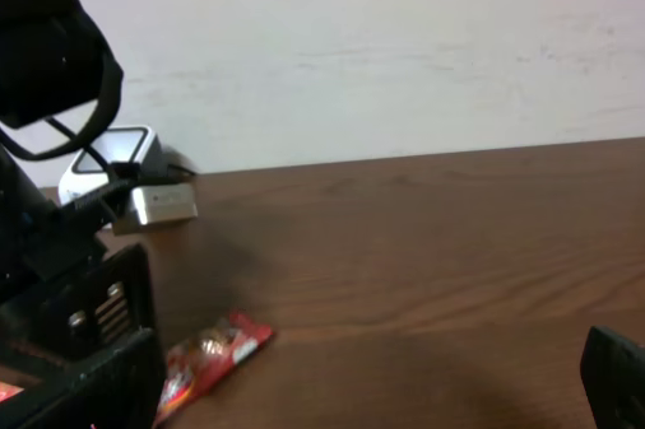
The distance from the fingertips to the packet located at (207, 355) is 23 cm.
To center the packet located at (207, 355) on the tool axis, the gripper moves 11 cm to the left and 14 cm down.
